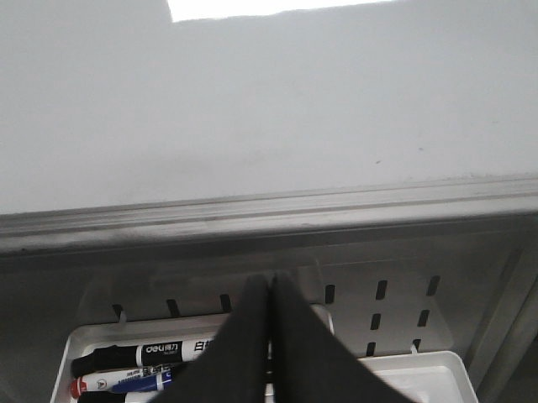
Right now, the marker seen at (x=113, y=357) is 9.3 inches from the gripper tips.
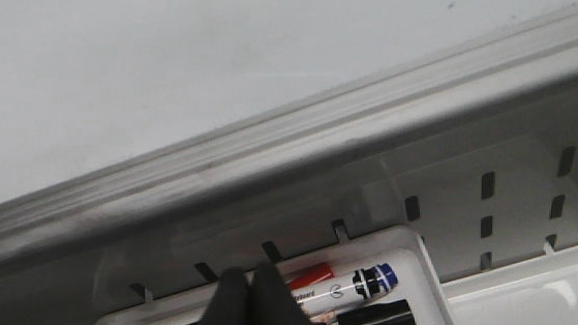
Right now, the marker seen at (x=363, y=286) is 6.8 inches from the gripper tips.
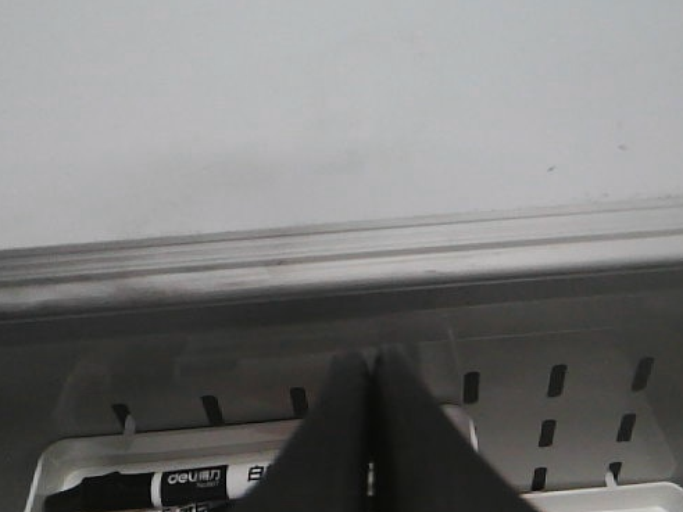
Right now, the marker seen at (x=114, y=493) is 9.3 inches from the gripper tips.
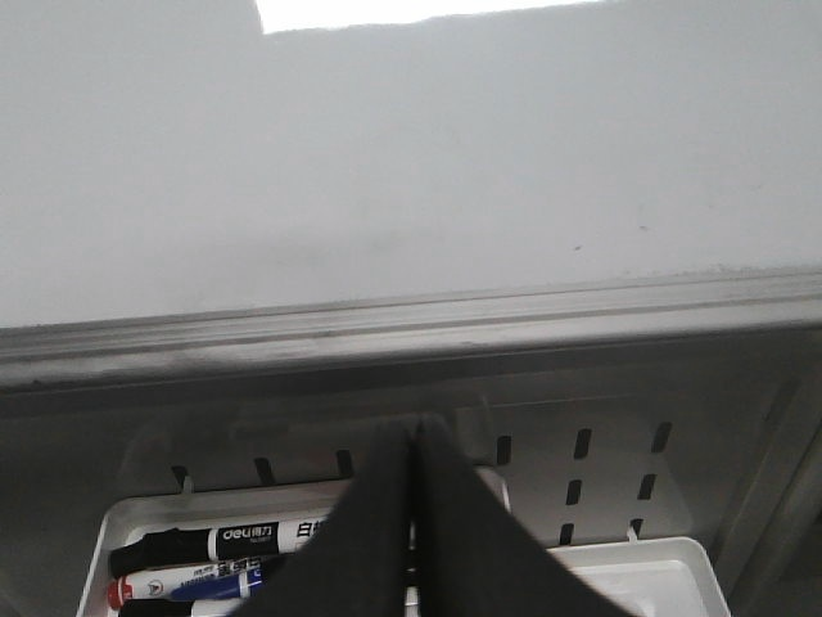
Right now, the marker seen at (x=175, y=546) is 9.3 inches from the gripper tips.
